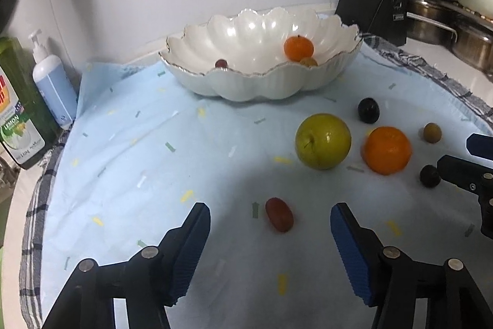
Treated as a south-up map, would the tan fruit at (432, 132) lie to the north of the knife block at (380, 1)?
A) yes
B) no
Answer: A)
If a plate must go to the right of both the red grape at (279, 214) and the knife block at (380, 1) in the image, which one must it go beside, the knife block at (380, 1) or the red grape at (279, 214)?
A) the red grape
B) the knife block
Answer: B)
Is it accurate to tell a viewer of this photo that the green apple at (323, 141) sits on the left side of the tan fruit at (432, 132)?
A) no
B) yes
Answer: B)
